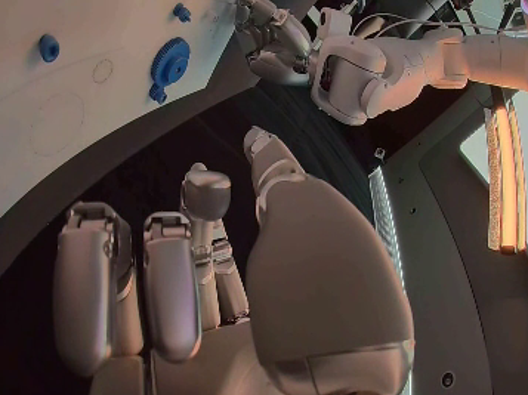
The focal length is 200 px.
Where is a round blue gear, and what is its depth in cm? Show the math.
Location: (170, 61)
Opposite edges: (151, 93), (185, 41)
Span in pixels = √((185 − 151)² + (93 − 41)²) = 62 px
True span ≈ 7.3 cm
Distance = focal length × true span / span in pixels = 200 × 7.3 / 62 = 23.5 cm
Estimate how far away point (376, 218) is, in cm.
198.8
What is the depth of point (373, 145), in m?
2.422
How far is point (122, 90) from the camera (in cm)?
19.1
